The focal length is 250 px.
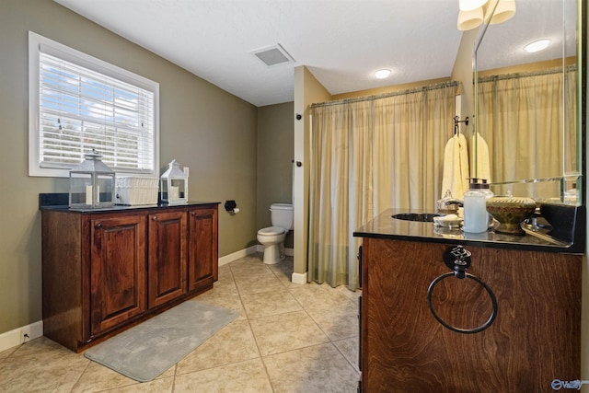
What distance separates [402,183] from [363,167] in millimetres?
419

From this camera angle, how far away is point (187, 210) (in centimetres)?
228

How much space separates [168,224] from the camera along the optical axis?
210 centimetres

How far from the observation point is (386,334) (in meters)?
0.90

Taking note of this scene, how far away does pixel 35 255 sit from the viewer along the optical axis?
5.71 ft

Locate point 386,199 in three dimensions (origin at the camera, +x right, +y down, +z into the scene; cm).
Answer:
(94, 3, 257)

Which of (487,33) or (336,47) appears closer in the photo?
(487,33)

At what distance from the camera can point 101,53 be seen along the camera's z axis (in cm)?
210

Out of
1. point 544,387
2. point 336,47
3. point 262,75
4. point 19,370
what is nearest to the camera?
point 544,387

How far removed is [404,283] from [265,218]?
337 centimetres

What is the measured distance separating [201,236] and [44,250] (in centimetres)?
107

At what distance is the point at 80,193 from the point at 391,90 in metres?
3.47

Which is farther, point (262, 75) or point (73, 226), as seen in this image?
point (262, 75)

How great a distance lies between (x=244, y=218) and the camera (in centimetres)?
391

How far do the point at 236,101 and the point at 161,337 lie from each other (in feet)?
10.1

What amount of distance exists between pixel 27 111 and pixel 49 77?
302 mm

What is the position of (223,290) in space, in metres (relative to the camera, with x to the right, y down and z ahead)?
(-0.73, 0.96, 2.59)

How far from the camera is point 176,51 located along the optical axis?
2.47 metres

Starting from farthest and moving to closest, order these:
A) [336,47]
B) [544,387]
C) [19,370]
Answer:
[336,47] > [19,370] > [544,387]

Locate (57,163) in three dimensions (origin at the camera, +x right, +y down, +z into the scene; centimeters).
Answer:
(-173, -24, 185)

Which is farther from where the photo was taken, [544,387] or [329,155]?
[329,155]

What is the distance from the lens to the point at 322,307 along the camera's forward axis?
222 centimetres

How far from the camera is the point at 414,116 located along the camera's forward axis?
95.3 inches
